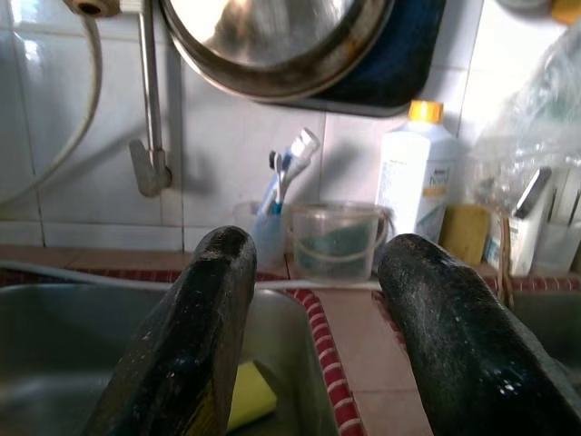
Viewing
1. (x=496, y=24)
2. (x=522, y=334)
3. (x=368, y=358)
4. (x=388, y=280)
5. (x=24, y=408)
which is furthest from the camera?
(x=496, y=24)

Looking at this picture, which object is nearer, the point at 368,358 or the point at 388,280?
the point at 388,280

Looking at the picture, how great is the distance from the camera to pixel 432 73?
1.617ft

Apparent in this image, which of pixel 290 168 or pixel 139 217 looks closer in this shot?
pixel 290 168

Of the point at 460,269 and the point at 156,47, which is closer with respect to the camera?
the point at 460,269

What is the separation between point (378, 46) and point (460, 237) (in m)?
0.29

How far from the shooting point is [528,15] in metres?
0.48

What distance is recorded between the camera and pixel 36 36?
42.8 cm

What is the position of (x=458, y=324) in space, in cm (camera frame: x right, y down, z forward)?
(3.0, 2.0, 6.5)

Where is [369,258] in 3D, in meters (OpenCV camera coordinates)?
(0.091, 0.053, 0.445)

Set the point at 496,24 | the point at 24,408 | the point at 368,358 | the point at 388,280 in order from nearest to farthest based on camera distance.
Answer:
the point at 388,280
the point at 368,358
the point at 24,408
the point at 496,24

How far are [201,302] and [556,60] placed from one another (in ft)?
1.71

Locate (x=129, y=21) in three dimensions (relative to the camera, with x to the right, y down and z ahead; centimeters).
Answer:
(-19.5, -22.9, 42.9)

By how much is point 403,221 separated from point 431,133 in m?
0.11

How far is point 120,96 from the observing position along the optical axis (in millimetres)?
453

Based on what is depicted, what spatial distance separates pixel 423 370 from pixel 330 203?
43.6 centimetres

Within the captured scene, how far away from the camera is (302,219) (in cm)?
42.5

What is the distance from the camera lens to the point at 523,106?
47.0 centimetres

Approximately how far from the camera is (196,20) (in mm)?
387

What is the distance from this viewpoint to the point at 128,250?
1.682 feet

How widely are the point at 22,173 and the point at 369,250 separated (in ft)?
1.49

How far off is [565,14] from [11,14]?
2.245ft

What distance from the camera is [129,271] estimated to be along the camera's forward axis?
0.46 m
